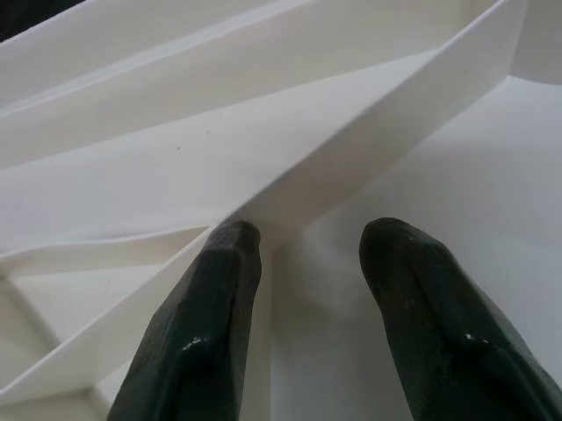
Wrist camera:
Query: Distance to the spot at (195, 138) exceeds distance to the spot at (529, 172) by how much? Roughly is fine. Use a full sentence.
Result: How much farther the spot at (195, 138) is than the spot at (529, 172) from the camera: 6 centimetres.
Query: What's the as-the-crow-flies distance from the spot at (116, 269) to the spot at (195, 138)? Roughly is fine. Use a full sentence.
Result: The segment joining the spot at (116, 269) and the spot at (195, 138) has a length of 7 centimetres.
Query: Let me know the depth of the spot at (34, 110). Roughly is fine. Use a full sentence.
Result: The picture puts the spot at (34, 110) at a depth of 18 centimetres.
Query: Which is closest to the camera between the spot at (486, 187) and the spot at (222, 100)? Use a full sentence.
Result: Checking the spot at (486, 187) against the spot at (222, 100), the one with less depth is the spot at (486, 187).
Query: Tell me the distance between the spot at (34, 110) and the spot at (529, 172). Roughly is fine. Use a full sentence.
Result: The estimated distance from the spot at (529, 172) to the spot at (34, 110) is 22 centimetres.
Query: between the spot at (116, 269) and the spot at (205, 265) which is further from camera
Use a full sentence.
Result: Of the two, the spot at (116, 269) and the spot at (205, 265), the farther is the spot at (116, 269).
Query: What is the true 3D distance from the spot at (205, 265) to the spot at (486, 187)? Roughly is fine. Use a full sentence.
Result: The 3D distance between the spot at (205, 265) and the spot at (486, 187) comes to 9 centimetres.
